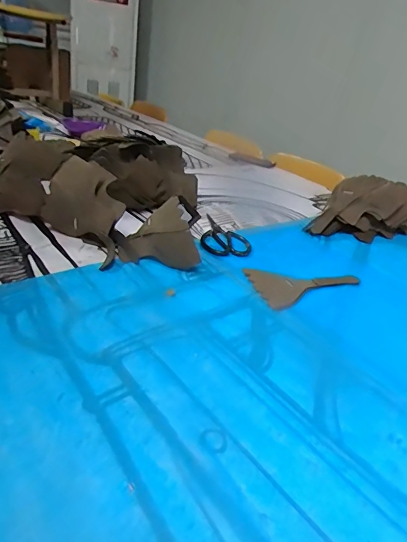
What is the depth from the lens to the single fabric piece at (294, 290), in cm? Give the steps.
Edges: (243, 274), (360, 282)
Real span parallel to the image plane ≈ 20.7 cm
Span in the image = √((360 − 243)² + (282 − 274)²) = 117 px
Focal length ≈ 420 px
Distance from the camera = focal length × real span ÷ span in the image = 420 × 20.7 ÷ 117 = 74.3 cm
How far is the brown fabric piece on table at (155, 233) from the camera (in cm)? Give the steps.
Edges: (119, 252), (199, 252)
Real span parallel to the image plane ≈ 14.0 cm
Span in the image = 199 − 119 = 80 px
Distance from the camera = focal length × real span ÷ span in the image = 420 × 14.0 ÷ 80 = 73.5 cm
